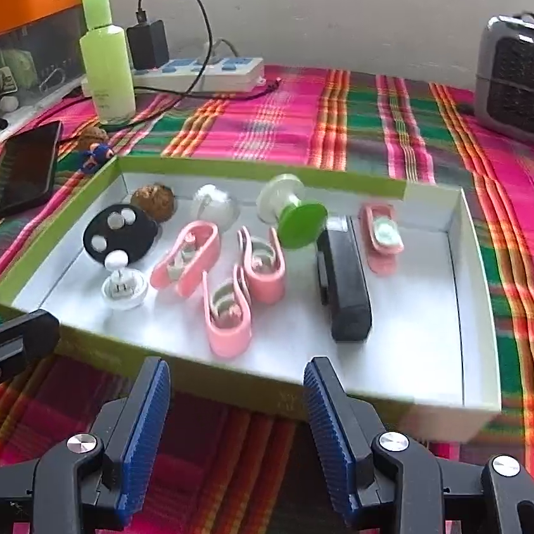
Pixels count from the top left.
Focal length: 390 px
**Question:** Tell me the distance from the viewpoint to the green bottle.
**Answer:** 34.6cm

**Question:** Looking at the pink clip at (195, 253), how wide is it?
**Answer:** 2.4cm

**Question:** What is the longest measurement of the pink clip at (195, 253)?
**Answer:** 4.4cm

